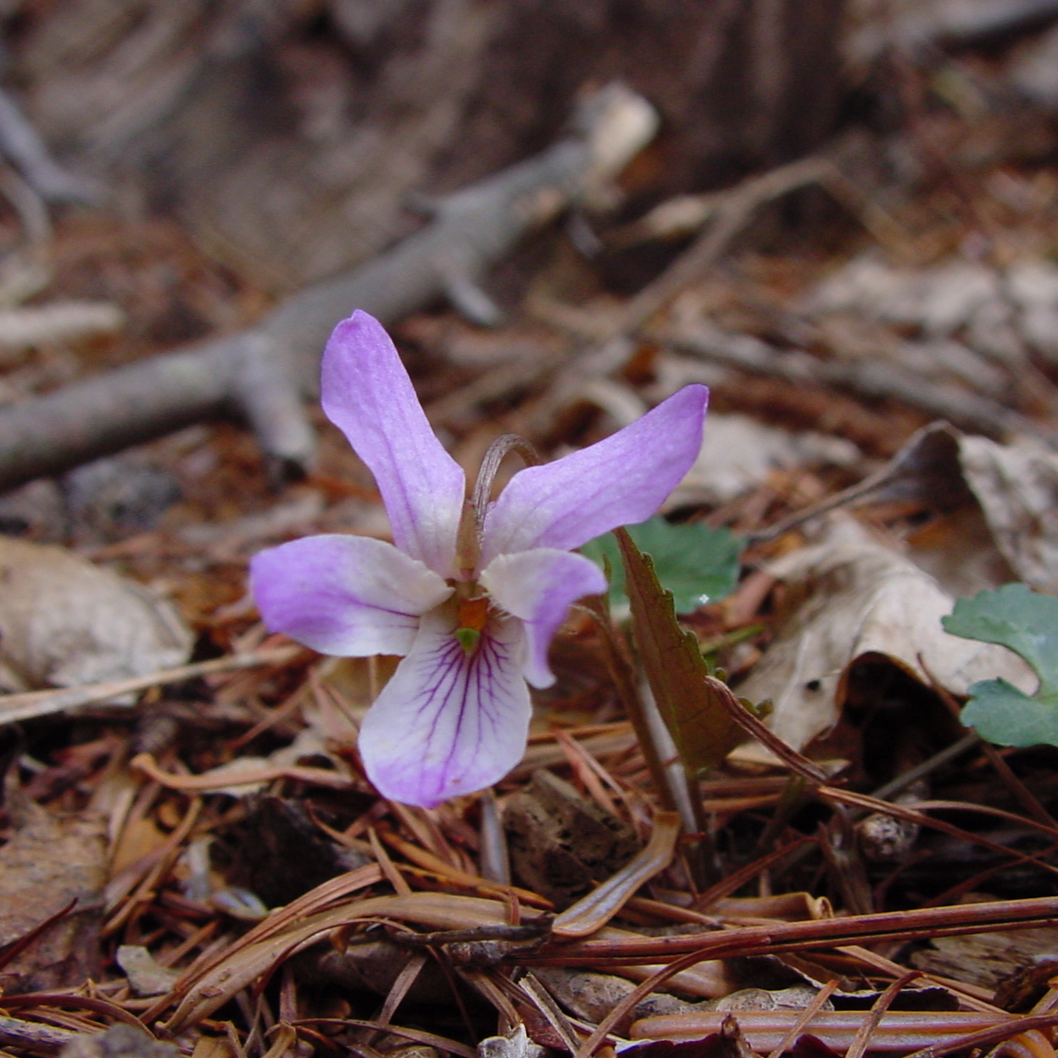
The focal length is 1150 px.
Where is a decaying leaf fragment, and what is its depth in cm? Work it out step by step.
Location: (862, 627)
Endpoints: (767, 652), (1016, 655)
Span in pixels = sqrt((1016 - 767)^2 + (655 - 652)^2) = 249 px
Actual span: about 1.3 cm
Depth = focal length * actual span / span in pixels = 1150 * 1.3 / 249 = 6.0 cm
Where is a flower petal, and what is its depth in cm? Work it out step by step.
Location: (394, 442)
Endpoints: (341, 322), (454, 574)
Span in pixels = sqrt((454 - 341)^2 + (574 - 322)^2) = 276 px
Actual span: about 1.2 cm
Depth = focal length * actual span / span in pixels = 1150 * 1.2 / 276 = 5.0 cm
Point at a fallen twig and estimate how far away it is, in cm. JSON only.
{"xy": [920, 923], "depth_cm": 4.8}
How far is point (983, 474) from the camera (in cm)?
7.0
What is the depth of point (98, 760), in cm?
6.5
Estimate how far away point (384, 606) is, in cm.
4.8
